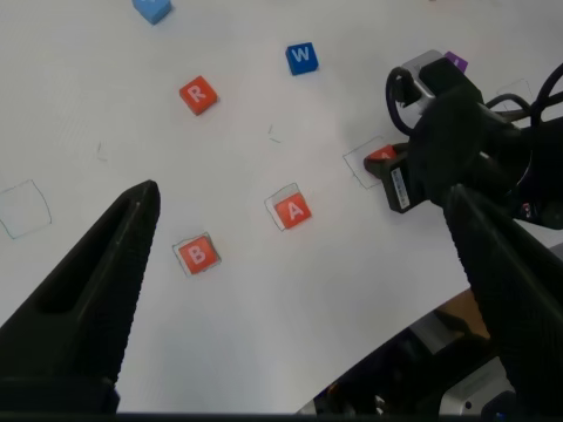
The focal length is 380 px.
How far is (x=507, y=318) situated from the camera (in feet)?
0.29

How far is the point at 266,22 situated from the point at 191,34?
0.09 meters

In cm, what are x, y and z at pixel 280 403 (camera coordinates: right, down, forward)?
(-0.1, 20.3, 39.7)

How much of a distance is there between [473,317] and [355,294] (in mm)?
184

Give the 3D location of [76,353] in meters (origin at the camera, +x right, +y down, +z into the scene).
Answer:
(-0.040, 0.028, 0.072)

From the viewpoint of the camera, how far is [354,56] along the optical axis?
1.517ft

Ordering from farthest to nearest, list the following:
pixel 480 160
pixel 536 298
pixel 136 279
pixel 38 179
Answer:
pixel 38 179
pixel 480 160
pixel 136 279
pixel 536 298

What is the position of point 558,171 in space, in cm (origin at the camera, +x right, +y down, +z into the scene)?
(16.9, -2.4, 23.4)

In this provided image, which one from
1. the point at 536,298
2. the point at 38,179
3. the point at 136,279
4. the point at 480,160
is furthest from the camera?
the point at 38,179

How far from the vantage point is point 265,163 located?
0.42 metres

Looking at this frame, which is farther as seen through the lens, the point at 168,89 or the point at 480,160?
the point at 168,89

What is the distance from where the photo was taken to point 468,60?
49.4 cm

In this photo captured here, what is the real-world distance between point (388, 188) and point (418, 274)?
0.463 feet

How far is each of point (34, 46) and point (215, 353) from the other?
1.240 ft

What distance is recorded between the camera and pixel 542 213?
259 mm

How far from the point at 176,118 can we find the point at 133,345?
24.2 cm

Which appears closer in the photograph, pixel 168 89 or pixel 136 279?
pixel 136 279

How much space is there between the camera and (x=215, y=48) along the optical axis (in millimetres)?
430

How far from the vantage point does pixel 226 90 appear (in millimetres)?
427

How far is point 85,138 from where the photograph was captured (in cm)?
39.1

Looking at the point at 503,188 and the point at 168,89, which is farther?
the point at 168,89

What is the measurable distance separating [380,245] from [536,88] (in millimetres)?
311

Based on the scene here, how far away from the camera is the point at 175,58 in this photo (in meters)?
0.42
